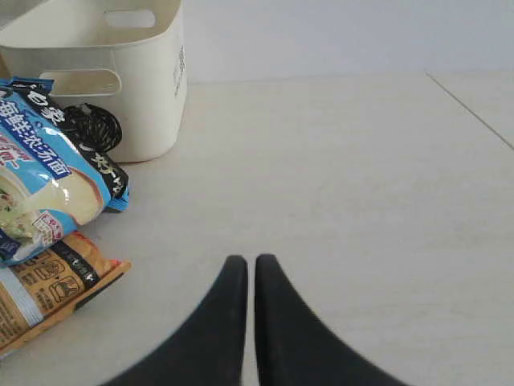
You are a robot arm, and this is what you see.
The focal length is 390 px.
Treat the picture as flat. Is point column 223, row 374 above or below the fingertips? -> Point column 223, row 374 appears below the fingertips in the picture.
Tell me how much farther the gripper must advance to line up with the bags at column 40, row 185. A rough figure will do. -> 8 inches from the fingertips.
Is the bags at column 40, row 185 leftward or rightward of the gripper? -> Left, that's it.
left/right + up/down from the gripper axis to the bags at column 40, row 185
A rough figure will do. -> Go 7 inches to the left and 2 inches down.
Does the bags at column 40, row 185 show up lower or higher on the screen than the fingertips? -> The bags at column 40, row 185 is higher in the picture.
